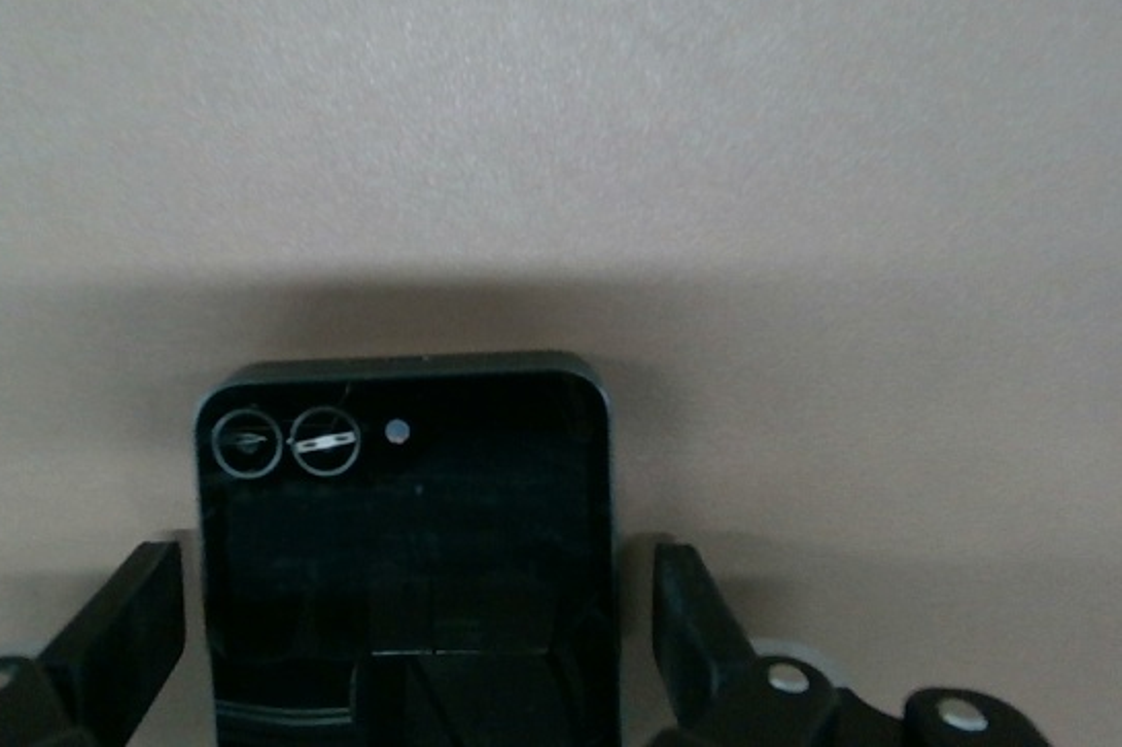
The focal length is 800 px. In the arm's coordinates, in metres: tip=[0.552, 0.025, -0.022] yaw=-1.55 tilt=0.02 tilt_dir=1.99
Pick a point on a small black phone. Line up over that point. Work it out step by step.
Small black phone: pixel (406, 550)
Where the gripper would land: (419, 563)
Gap right in the picture ≈ 0.000 m
Gap up in the picture ≈ 0.017 m
Picture right, in the arm's axes = (cos(yaw), sin(yaw)) = (cos(-1.55), sin(-1.55)) = (0.021, -1.000)
Picture up, in the arm's axes = (-sin(yaw), cos(yaw)) = (1.000, 0.021)
Move = gap right * picture right + gap up * picture up = 0.000 * (0.021, -1.000) + 0.017 * (1.000, 0.021) = (0.017, 0.000) m
Goal = tip + move = (0.552, 0.025) + (0.017, 0.000) = (0.569, 0.025) m
Distance to move = sqrt(0.017^2 + 0.000^2) = 0.017 m
Lined up already (within 0.02 m)? 0.017 < 0.02, so yes
